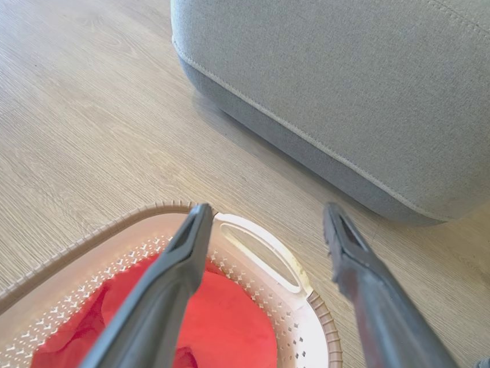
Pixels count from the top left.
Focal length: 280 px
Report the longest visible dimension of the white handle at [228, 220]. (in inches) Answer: around 4.3 in
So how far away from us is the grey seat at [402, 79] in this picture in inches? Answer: The depth is 12.7 in.
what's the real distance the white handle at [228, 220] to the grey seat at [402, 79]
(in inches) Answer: Around 9.9 in.
